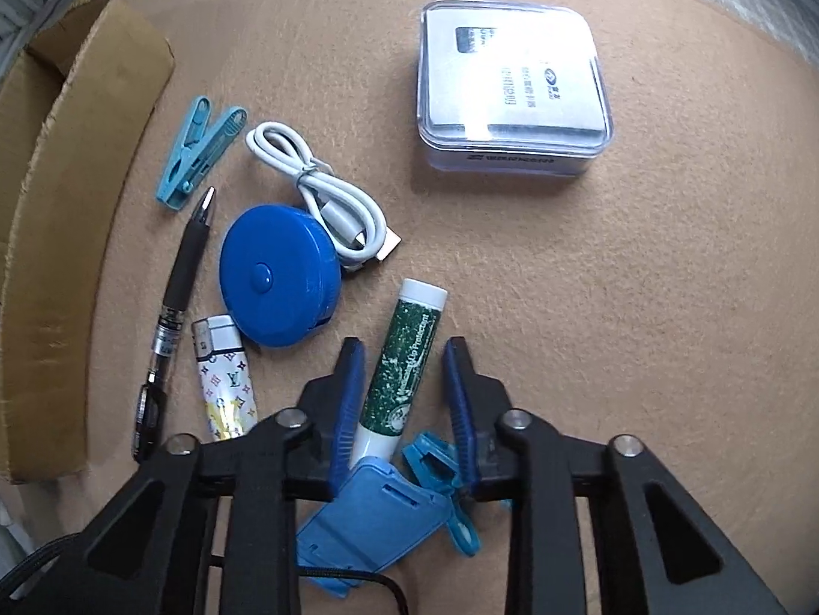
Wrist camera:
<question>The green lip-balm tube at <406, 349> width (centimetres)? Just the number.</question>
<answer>1.5</answer>
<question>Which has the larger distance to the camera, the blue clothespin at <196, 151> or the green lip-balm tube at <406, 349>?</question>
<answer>blue clothespin</answer>
